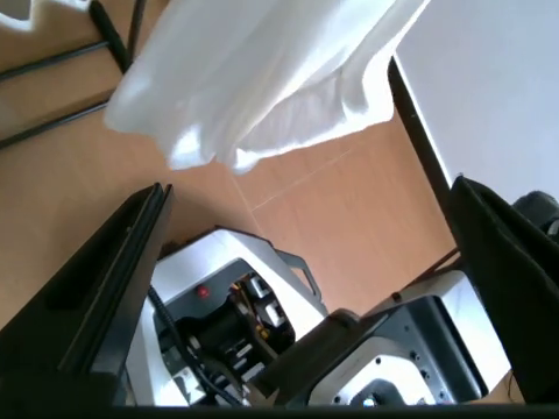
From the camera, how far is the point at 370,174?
5.181 ft

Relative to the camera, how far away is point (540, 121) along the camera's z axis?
123.9 cm

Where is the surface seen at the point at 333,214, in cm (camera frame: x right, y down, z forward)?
(20.9, 1.9, 148.3)

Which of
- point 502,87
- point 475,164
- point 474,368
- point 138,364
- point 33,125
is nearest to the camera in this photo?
point 474,368

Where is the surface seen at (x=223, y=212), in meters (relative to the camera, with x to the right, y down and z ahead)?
(-0.191, 0.009, 1.286)

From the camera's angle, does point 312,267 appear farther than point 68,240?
Yes

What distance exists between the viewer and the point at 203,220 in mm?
1255

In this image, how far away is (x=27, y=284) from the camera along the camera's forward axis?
1.027 m

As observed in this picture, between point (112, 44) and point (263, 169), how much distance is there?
1.996ft

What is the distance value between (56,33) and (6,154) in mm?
383

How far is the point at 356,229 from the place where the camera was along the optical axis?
1525 mm

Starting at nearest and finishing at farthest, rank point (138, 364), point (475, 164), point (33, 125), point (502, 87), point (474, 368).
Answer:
point (474, 368), point (138, 364), point (33, 125), point (502, 87), point (475, 164)

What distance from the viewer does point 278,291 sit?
1086mm

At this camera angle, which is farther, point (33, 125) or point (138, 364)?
point (33, 125)

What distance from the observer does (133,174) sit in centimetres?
116.7

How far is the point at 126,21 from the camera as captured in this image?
118.4cm

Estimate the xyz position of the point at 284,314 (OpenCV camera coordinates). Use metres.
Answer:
(0.015, 0.306, 1.109)

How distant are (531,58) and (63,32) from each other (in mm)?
1416

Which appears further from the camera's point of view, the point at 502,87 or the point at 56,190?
the point at 502,87

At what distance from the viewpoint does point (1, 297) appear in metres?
1.000

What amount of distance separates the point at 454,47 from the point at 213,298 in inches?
46.48

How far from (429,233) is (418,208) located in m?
0.123

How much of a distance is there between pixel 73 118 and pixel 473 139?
4.558ft
